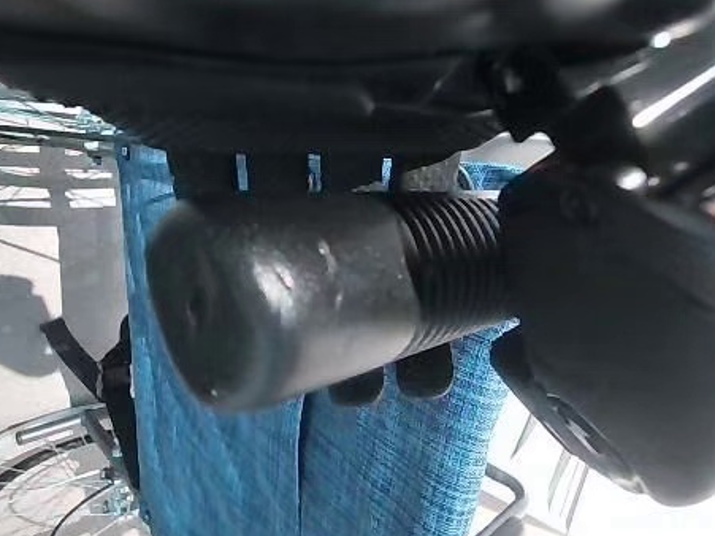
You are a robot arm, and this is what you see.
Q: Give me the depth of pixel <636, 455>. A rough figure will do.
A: About 7 cm.
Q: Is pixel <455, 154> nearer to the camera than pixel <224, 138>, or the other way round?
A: Pixel <224, 138>.
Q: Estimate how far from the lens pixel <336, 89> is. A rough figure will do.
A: About 6 cm.
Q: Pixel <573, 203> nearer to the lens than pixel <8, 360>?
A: Yep.
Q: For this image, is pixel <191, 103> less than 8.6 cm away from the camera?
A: Yep.
